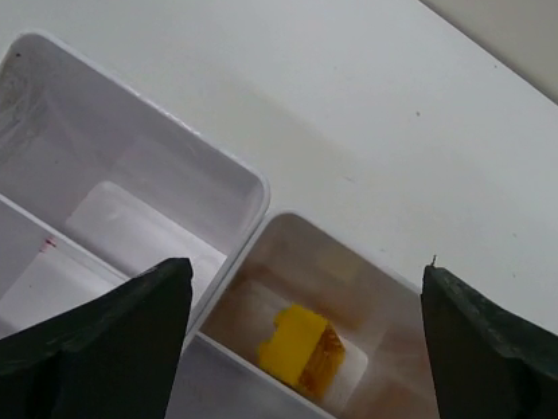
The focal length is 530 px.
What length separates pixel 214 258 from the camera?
0.952 feet

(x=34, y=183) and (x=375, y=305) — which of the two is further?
(x=34, y=183)

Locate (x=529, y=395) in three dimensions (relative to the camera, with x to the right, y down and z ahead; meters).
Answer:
(0.035, 0.026, 0.071)

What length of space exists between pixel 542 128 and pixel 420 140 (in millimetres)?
95

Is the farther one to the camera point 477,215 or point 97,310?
point 477,215

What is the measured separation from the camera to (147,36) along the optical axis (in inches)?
12.75

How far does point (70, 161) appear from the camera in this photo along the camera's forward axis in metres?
0.252

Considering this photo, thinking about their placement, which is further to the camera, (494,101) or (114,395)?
(494,101)

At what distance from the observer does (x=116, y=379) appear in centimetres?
10.5

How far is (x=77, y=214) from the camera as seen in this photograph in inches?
11.33

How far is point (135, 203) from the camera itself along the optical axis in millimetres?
293

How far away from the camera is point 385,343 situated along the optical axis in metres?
0.243

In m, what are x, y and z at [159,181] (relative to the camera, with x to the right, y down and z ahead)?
(-0.053, -0.012, 0.243)

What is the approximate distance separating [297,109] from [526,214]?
165 millimetres

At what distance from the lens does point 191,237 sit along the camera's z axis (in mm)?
291

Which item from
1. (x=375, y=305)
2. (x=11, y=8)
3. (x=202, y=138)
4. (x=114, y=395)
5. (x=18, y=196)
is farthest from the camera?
(x=11, y=8)

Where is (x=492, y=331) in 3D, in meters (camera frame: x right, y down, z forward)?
(0.039, 0.022, 0.092)

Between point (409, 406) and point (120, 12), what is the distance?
0.894 ft

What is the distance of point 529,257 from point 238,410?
203 millimetres

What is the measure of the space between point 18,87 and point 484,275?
26.7 centimetres

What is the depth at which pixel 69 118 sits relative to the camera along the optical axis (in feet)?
0.713

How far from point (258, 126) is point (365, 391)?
16.4cm

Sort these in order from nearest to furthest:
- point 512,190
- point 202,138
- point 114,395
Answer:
point 114,395
point 202,138
point 512,190
